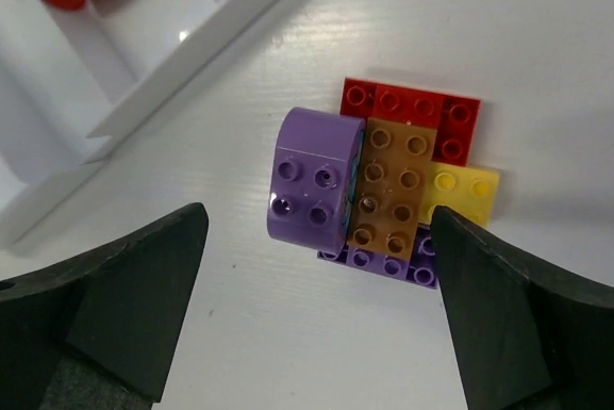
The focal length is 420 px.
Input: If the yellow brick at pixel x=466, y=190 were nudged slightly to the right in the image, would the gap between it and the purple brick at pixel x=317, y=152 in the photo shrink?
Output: no
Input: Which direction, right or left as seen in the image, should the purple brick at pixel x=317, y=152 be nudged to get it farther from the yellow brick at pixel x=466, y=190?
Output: left
